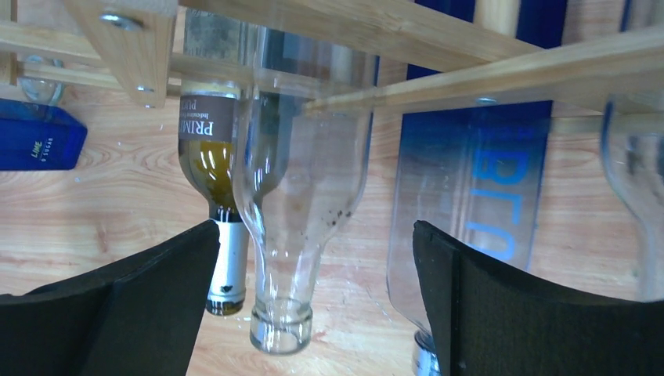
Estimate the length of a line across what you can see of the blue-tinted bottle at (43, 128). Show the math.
Actual size ≈ 7.3 cm
Edge pixels: (43, 105), (43, 169)
Size in the image = 169 - 105 = 64 px
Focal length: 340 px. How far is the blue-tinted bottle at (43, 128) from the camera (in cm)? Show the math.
Distance = focal length · actual size / size in the image = 340 · 7.3 / 64 = 38.8 cm
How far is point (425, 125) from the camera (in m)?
0.22
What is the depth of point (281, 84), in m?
0.14
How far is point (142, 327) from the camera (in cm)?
8.7
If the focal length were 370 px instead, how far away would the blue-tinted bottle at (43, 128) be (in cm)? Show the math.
Distance = focal length · actual size / size in the image = 370 · 7.3 / 64 = 42.2 cm
